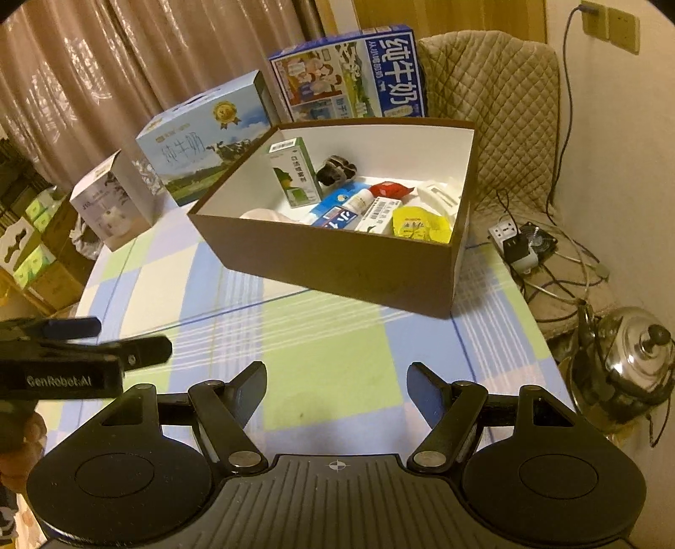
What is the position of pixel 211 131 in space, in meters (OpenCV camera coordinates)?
(-0.245, -0.315, 0.525)

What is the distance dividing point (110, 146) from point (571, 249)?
2.07m

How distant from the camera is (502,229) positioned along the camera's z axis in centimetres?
71.0

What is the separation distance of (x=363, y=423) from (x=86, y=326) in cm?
26.9

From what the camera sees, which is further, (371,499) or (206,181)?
(206,181)

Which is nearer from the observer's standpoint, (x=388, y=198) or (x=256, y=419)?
(x=256, y=419)

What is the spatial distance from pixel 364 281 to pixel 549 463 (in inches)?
11.69

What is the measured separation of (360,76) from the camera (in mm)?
509

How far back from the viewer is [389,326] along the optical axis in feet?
1.15

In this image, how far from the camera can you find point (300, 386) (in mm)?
334

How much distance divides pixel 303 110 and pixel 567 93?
26.99 inches

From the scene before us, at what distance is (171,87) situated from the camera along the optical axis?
112.1 cm

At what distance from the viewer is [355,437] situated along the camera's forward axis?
28.4 cm

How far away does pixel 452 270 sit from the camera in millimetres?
270

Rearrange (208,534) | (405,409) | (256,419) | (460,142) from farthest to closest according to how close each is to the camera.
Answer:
(460,142) > (256,419) > (405,409) > (208,534)

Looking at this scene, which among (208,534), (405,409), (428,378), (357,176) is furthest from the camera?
(357,176)

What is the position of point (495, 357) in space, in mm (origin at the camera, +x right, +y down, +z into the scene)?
(164, 67, 293)

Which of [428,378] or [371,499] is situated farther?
[428,378]

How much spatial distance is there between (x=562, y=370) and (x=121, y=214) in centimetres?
103.2

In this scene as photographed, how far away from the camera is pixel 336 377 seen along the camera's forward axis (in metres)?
0.33

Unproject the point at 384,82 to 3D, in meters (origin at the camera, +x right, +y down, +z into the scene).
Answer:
(0.092, -0.411, 0.516)

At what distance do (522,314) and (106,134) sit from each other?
74.32 inches

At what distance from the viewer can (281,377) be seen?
13.59 inches
